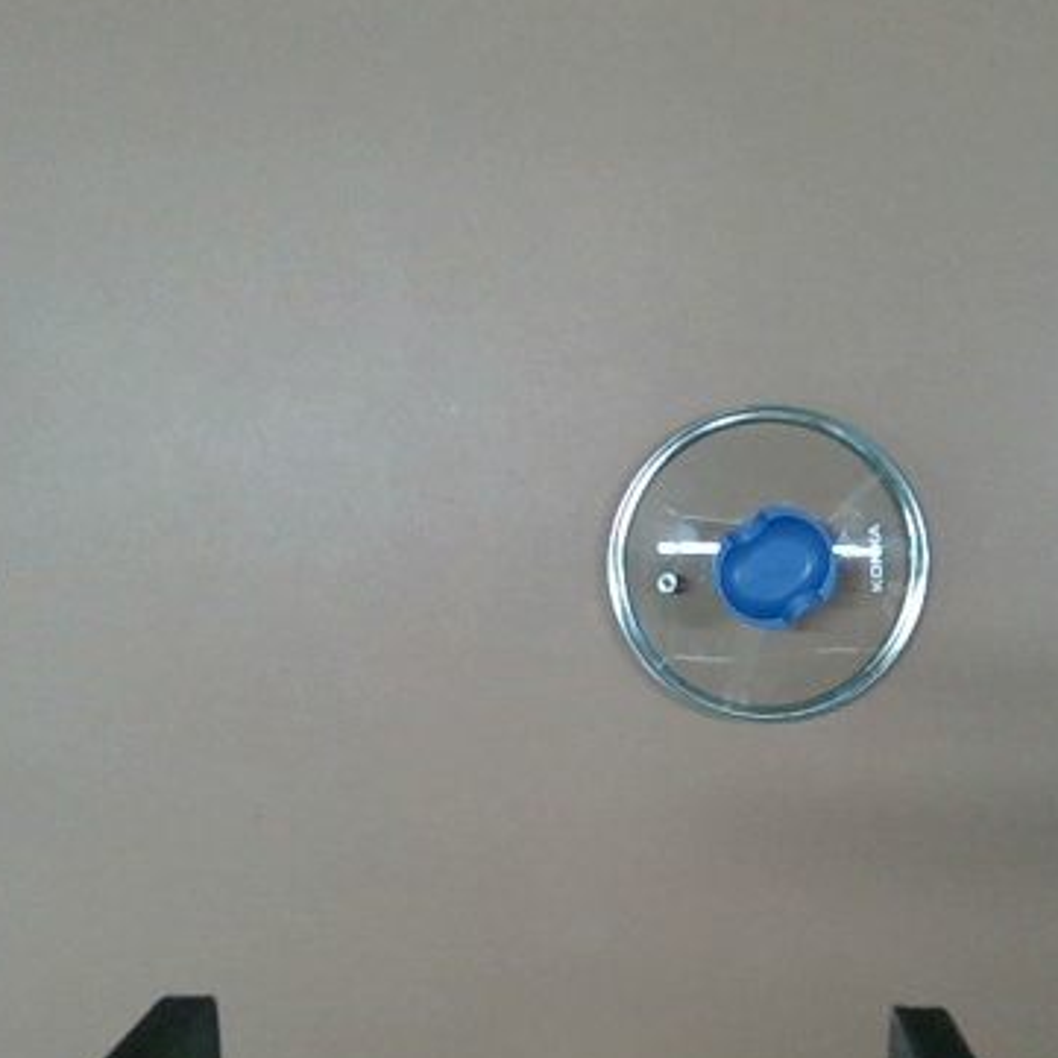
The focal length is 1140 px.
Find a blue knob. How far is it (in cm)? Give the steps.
Pixel: (778, 570)
Opposite edges: (728, 606), (826, 527)
Apparent span = √((826 − 728)² + (606 − 527)²) = 126 px
True span ≈ 6.3 cm
Depth = focal length × true span ÷ apparent span = 1140 × 6.3 ÷ 126 = 57.0 cm
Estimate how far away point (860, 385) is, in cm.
61.6
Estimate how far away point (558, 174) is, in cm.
61.2
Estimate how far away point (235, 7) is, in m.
0.612
